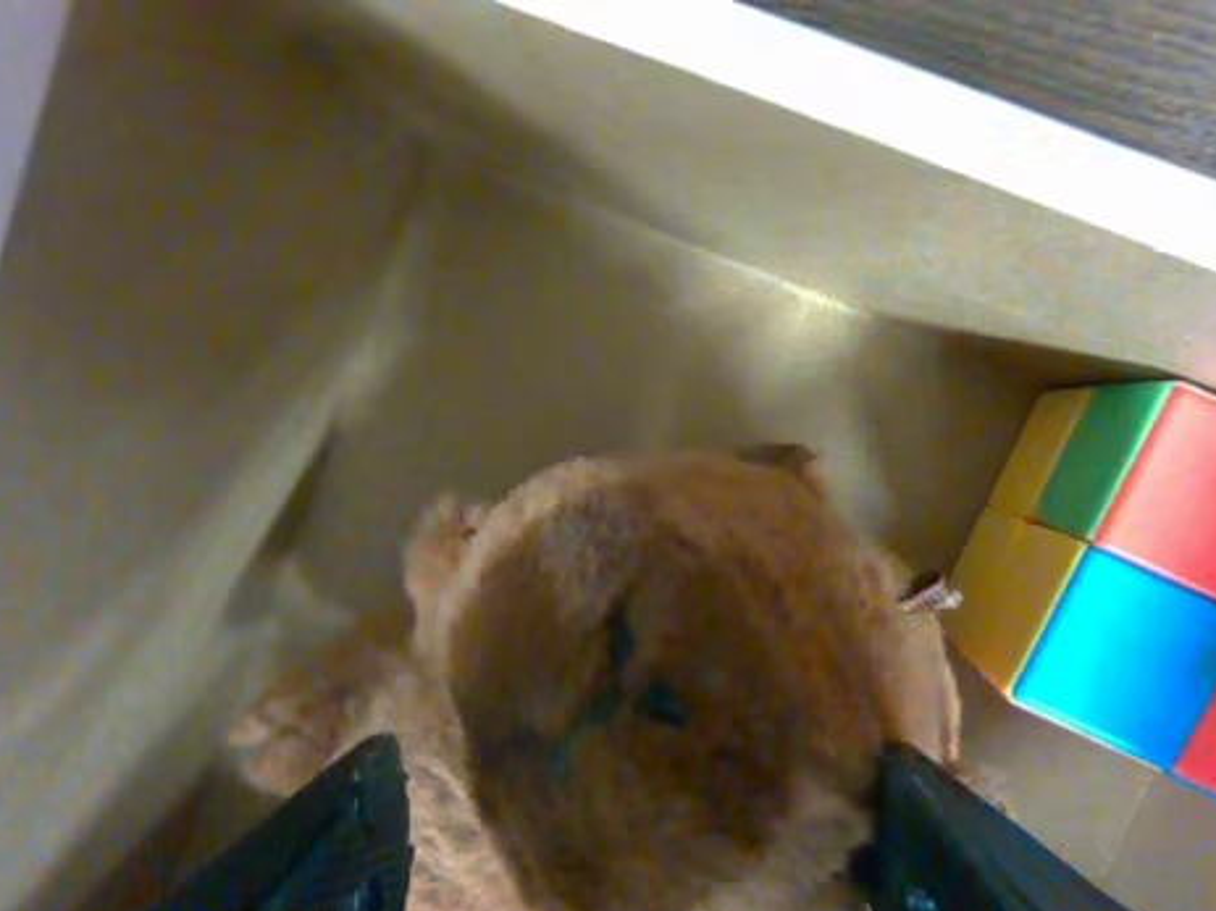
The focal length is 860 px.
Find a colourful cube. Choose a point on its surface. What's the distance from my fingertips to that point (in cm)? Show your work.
Where the fingertips would meet: pixel (639, 782), depth ≈ 9.5 cm
Colourful cube: pixel (1135, 647), depth ≈ 11.7 cm
Forward = object depth - fingertip depth = 11.7 - 9.5 = 2.2 cm
Right of the fingertips ≈ 6.9 cm
Down from the fingertips ≈ -1.0 cm
Straight-line distance = sqrt(forward^2 + right^2 + down^2) = sqrt(2.2^2 + 6.9^2 + (-1.0)^2) = 7.3 cm
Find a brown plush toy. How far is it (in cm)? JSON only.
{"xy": [657, 681], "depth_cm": 9.4}
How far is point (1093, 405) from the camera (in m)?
0.14
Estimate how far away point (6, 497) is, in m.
0.11
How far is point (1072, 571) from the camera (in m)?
0.12
